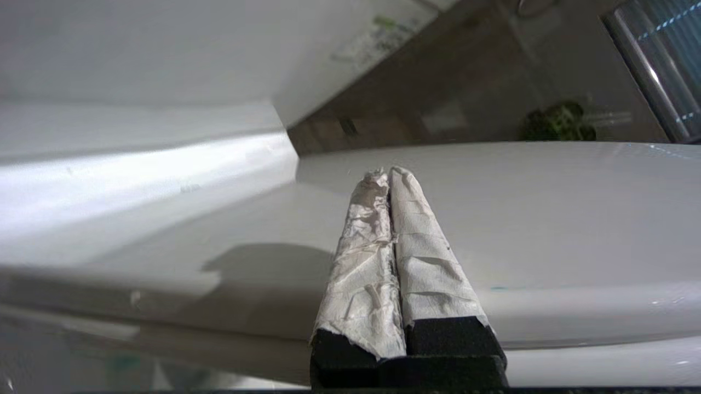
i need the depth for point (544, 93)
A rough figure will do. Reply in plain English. I'd say 4ft.
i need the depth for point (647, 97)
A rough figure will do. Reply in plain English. I'd say 4ft.
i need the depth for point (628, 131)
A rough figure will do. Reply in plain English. I'd say 4ft.
